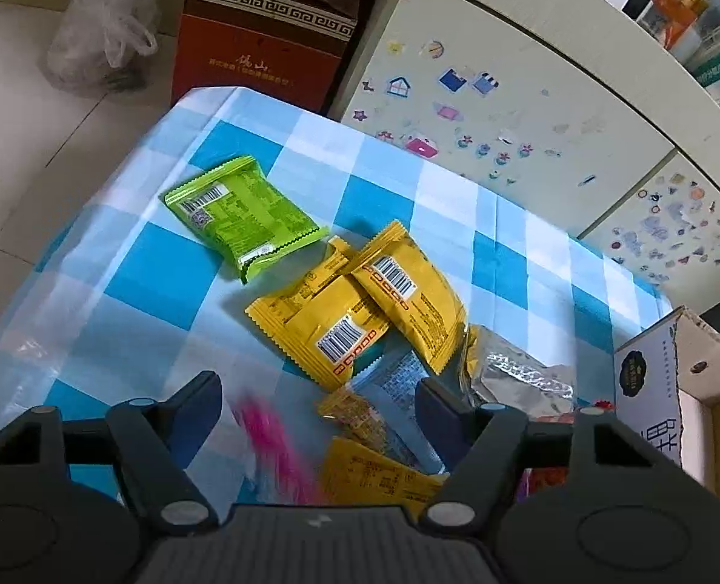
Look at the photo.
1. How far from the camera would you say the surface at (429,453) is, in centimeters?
23.0 centimeters
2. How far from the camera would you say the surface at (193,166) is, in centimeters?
28.3 centimeters
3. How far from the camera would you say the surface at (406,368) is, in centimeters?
24.9 centimeters
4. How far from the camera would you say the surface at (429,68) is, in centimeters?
30.5 centimeters
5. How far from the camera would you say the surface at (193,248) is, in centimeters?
25.5 centimeters
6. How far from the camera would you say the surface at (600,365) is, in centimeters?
34.4 centimeters
